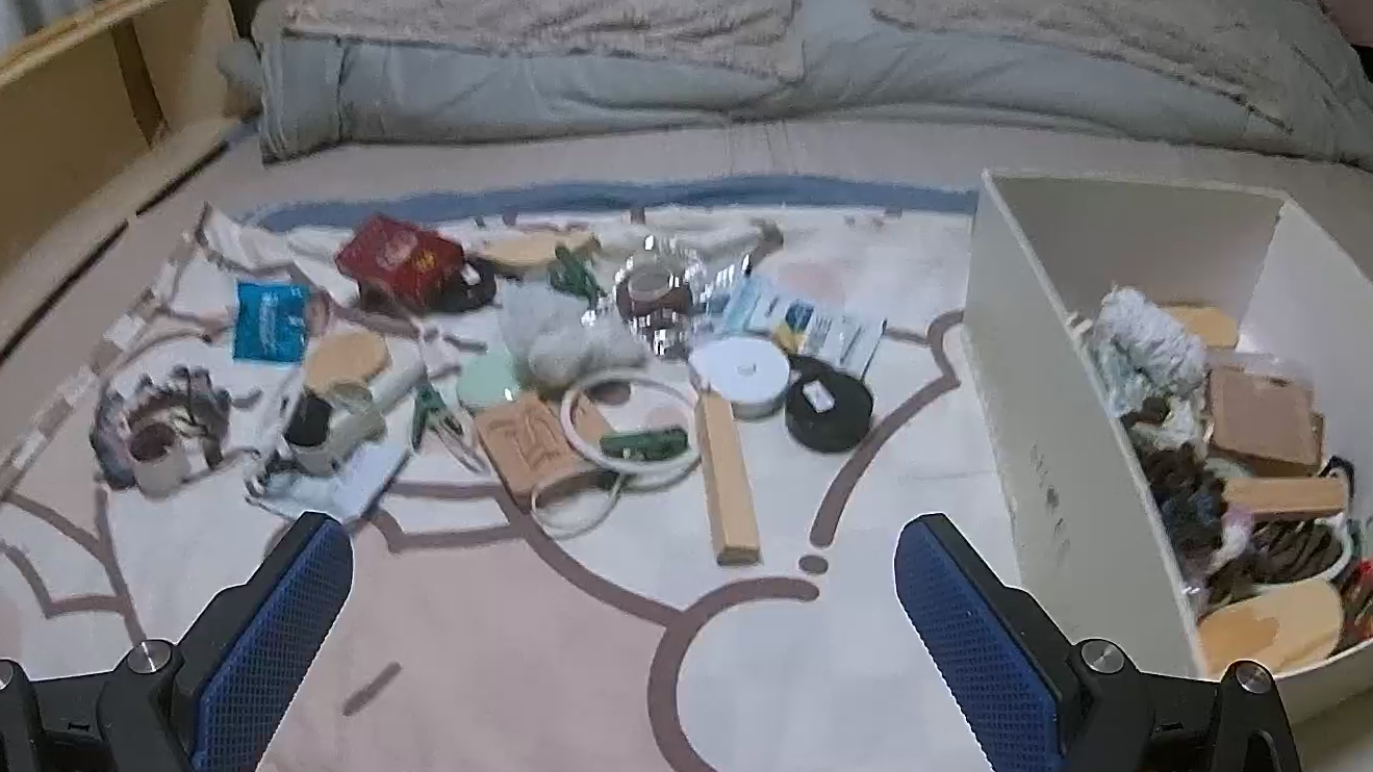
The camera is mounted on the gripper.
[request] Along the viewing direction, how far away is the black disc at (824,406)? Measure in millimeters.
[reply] 334 mm
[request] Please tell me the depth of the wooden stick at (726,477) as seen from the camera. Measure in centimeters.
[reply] 30.6 cm
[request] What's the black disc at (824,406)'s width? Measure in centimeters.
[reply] 5.0 cm
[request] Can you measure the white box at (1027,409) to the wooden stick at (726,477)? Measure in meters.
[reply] 0.152 m
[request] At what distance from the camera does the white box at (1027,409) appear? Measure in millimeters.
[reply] 259 mm
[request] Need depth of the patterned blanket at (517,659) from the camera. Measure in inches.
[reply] 9.9 in
